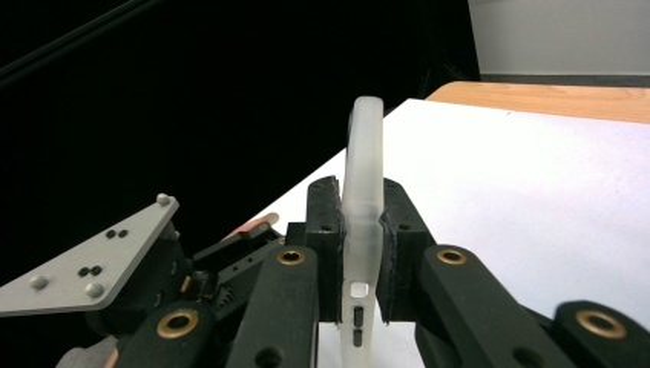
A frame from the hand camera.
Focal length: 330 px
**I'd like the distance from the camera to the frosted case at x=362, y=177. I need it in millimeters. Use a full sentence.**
The camera sees the frosted case at x=362, y=177 at a depth of 94 mm.

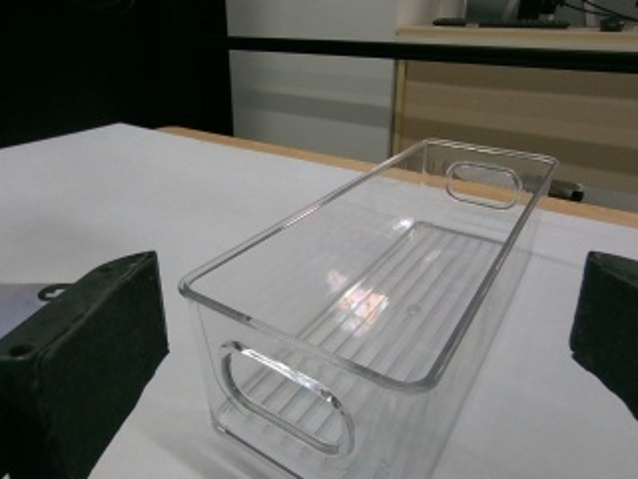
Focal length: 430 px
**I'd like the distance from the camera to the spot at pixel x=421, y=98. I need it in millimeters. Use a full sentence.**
The camera sees the spot at pixel x=421, y=98 at a depth of 1449 mm.

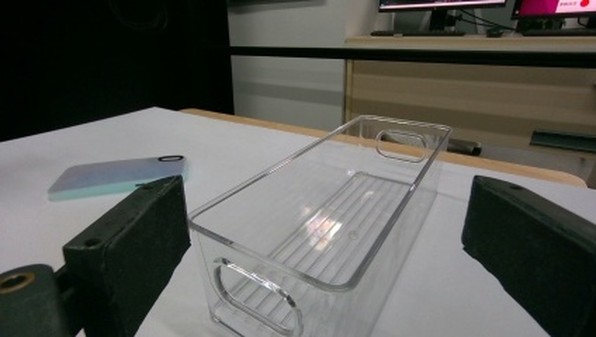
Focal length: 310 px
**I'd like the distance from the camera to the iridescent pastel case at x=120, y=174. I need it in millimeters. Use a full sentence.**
The camera sees the iridescent pastel case at x=120, y=174 at a depth of 365 mm.

